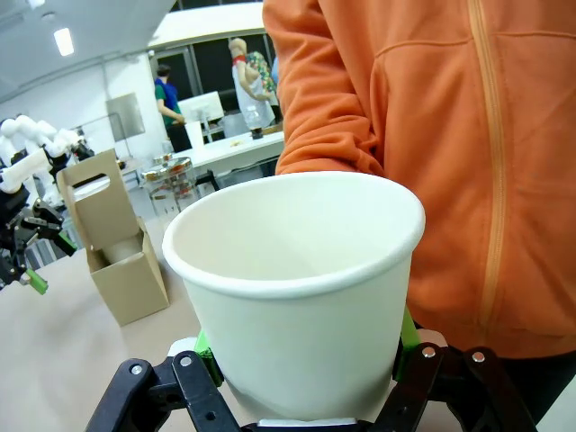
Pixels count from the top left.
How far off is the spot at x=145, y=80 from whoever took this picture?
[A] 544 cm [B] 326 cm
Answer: A
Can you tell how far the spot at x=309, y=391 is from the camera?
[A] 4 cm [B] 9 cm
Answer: B
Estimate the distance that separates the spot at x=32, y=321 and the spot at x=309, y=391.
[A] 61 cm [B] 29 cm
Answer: A
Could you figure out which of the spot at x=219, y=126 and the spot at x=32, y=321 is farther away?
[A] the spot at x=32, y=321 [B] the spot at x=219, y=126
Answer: B
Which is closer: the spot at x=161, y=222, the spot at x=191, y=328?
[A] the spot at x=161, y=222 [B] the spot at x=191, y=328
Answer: B
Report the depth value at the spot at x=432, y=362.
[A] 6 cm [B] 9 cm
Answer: B
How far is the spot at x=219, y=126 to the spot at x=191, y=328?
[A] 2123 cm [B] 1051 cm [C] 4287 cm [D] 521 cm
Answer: D
